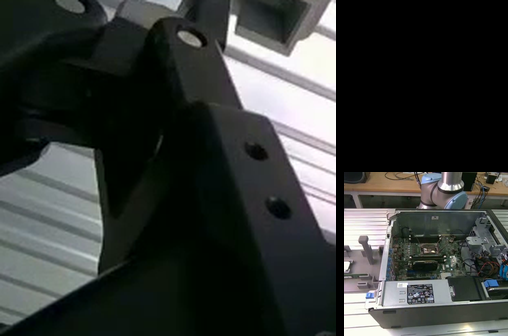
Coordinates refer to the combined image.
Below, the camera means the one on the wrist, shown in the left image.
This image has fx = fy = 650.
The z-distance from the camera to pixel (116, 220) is 10.6 cm.
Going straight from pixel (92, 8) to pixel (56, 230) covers 43.0 cm.
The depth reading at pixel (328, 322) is 6.7 cm.
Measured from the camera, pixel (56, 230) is 52.5 cm away.
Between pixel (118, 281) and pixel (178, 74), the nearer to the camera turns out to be pixel (118, 281).
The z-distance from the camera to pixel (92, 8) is 10.8 cm.
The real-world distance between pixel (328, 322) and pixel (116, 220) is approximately 4.7 cm.
